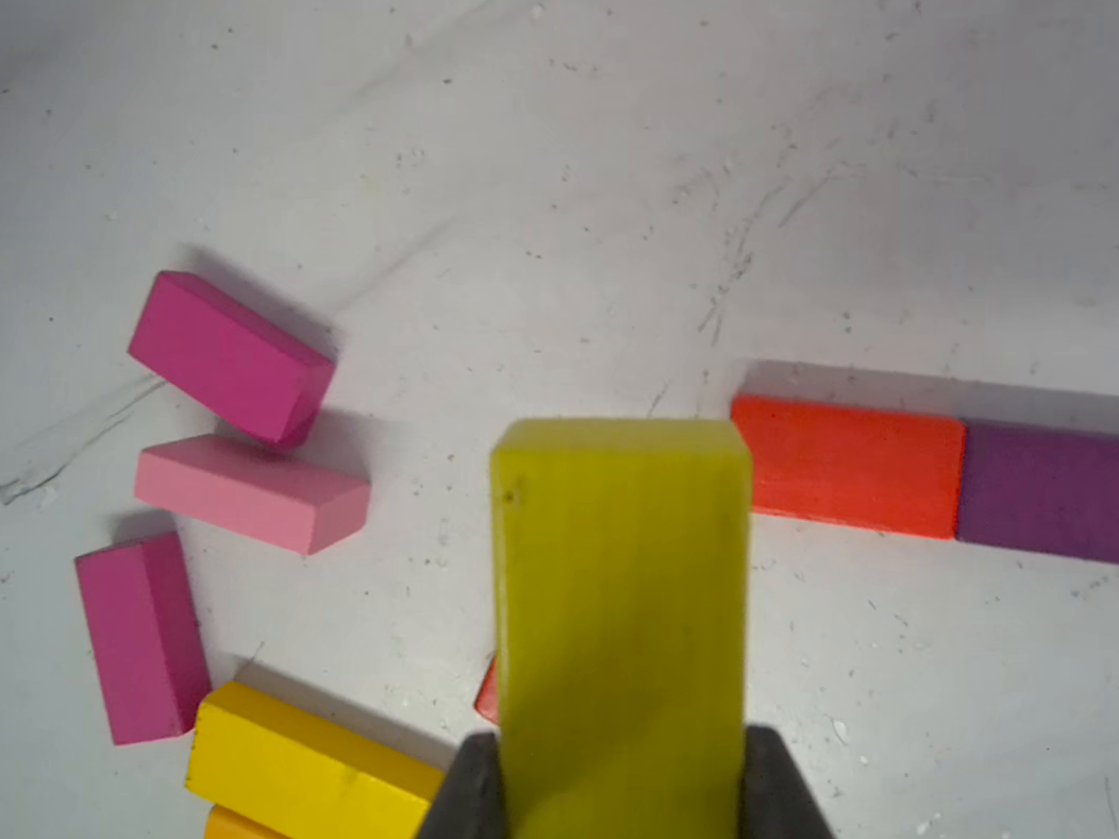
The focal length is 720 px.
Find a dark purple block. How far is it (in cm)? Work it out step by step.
Position in the image: (1113, 499)
Edges: (1086, 558), (1102, 435)
Size in the image = √((1102 − 1086)² + (558 − 435)²) = 124 px
True size ≈ 2.9 cm
Distance = focal length × true size ÷ size in the image = 720 × 2.9 ÷ 124 = 16.8 cm
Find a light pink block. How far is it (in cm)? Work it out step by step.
Position in the image: (219, 481)
Edges: (139, 458), (362, 525)
Size in the image = √((362 − 139)² + (525 − 458)²) = 233 px
True size ≈ 6.7 cm
Distance = focal length × true size ÷ size in the image = 720 × 6.7 ÷ 233 = 20.7 cm
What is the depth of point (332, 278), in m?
0.230
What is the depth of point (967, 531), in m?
0.184
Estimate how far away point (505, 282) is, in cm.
21.9
